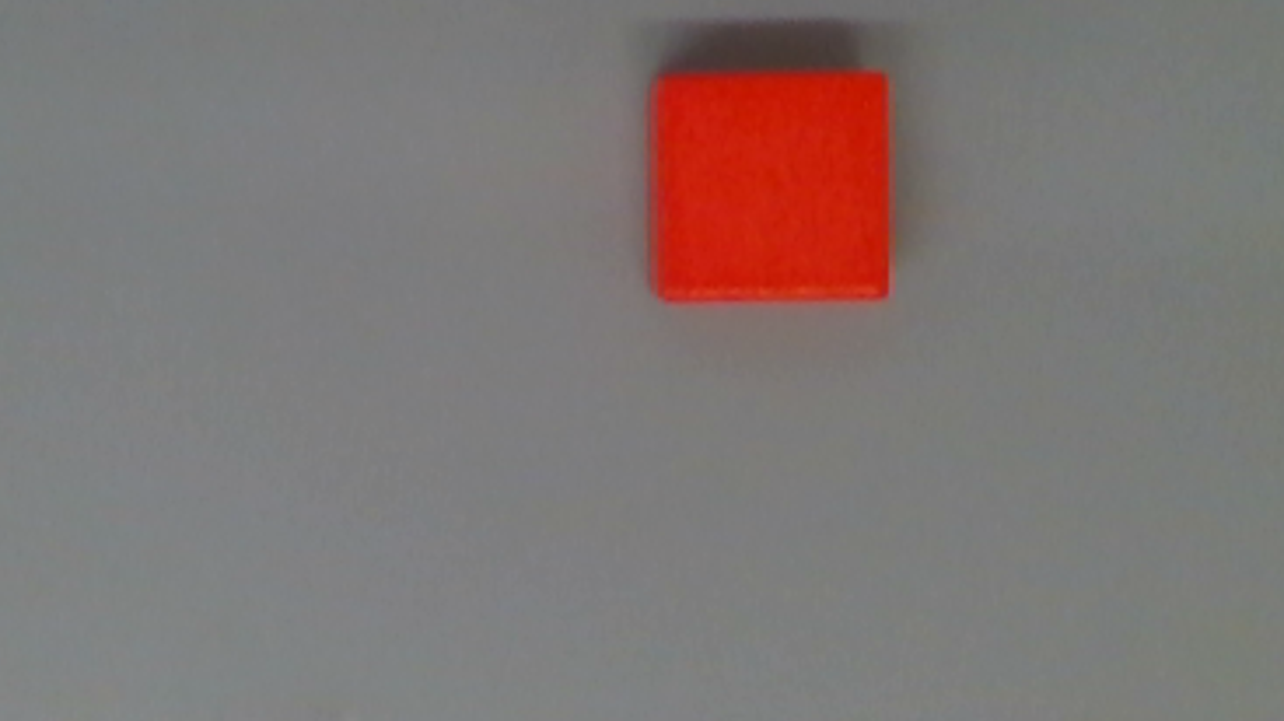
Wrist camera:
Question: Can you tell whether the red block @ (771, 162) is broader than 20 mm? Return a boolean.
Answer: true

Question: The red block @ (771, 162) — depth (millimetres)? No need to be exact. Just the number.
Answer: 415

